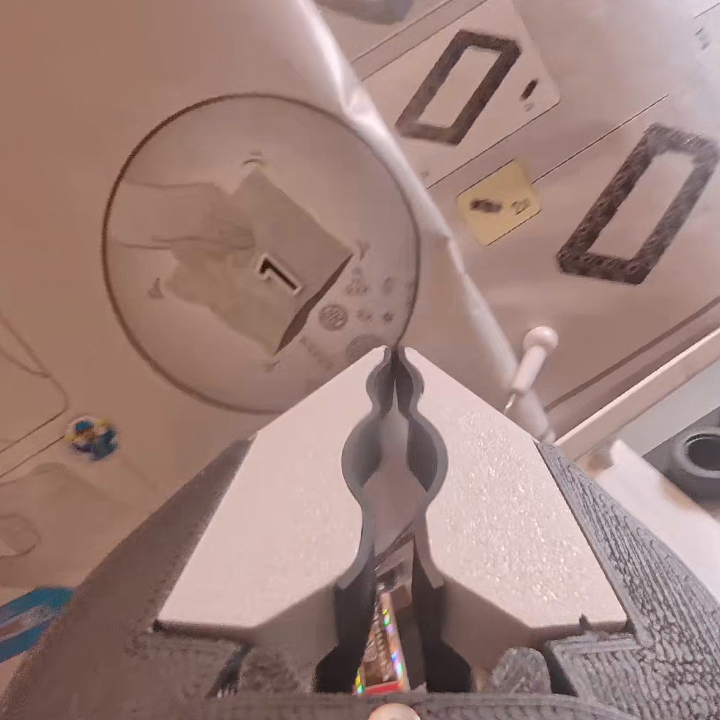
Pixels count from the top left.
[INFO] the spot at pixel (x=676, y=562) depth estimate: 3 inches
[INFO] the spot at pixel (x=5, y=268) depth estimate: 5 inches
[INFO] the spot at pixel (x=67, y=102) depth estimate: 5 inches
[INFO] the spot at pixel (x=610, y=313) depth estimate: 6 inches
[INFO] the spot at pixel (x=301, y=71) depth estimate: 5 inches
